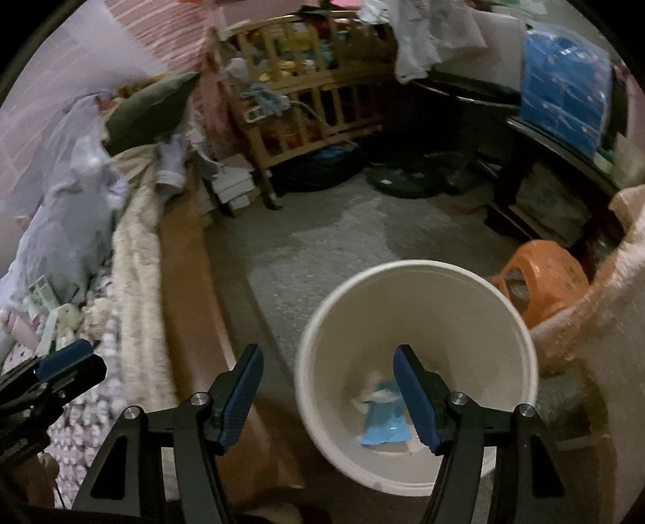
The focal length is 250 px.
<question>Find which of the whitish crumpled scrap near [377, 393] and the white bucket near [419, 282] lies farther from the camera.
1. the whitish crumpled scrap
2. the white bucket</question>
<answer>1.</answer>
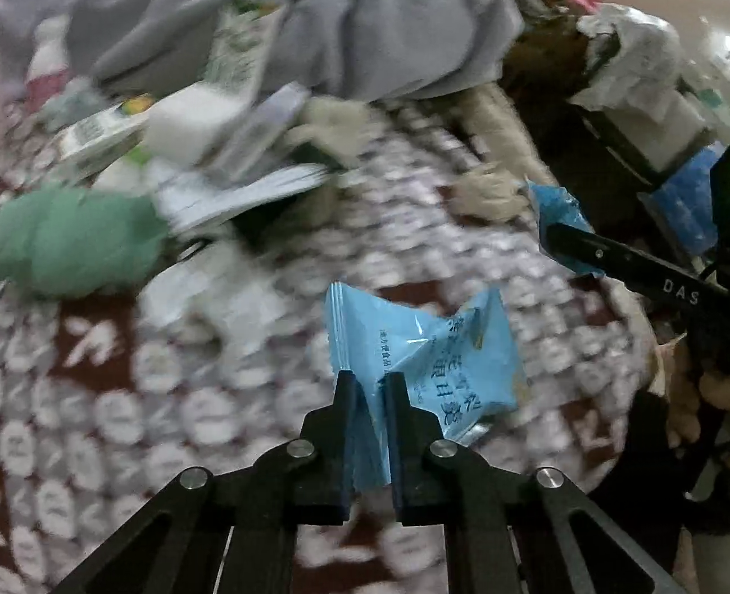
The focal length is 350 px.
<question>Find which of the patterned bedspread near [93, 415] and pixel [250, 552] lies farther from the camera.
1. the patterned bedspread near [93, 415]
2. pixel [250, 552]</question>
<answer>1.</answer>
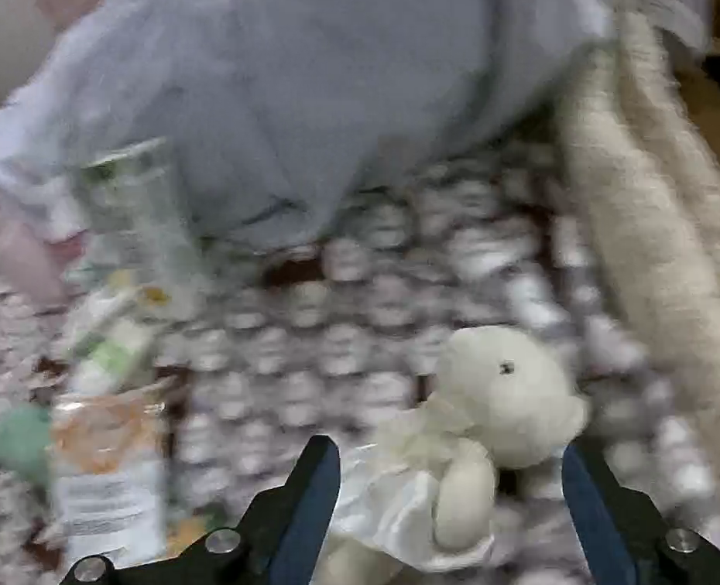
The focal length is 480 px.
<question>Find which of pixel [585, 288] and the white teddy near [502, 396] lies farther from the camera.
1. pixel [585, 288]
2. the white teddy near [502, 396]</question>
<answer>1.</answer>
